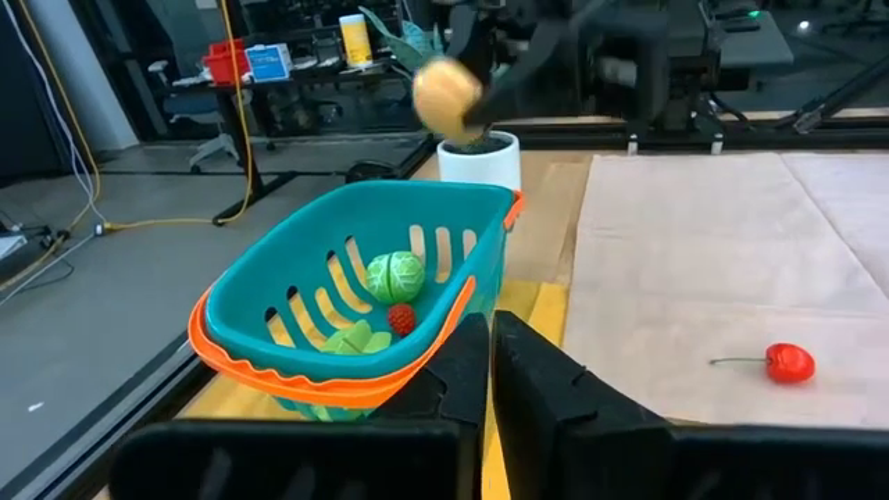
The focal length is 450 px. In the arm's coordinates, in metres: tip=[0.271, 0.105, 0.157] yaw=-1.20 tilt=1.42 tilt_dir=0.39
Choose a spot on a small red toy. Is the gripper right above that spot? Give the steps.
Small red toy: pixel (403, 317)
Spot straight below the gripper: below the image
Offset right in the image ~ -0.063 m
Offset up in the image ~ 0.202 m
Image right, in the arm's axes = (cos(yaw), sin(yaw)) = (cos(-1.20), sin(-1.20)) = (0.362, -0.932)
Image up, in the arm's axes = (-sin(yaw), cos(yaw)) = (0.932, 0.362)
Move = offset right * image right + offset up * image up = -0.063 * (0.362, -0.932) + 0.202 * (0.932, 0.362) = (0.165, 0.132) m
Target = tip + move = (0.271, 0.105) + (0.165, 0.132) = (0.436, 0.237) m
Length of the move = sqrt(0.165**2 + 0.132**2) = 0.211 m
Lined up (within 0.02 m)? 0.211 >= 0.02, so no
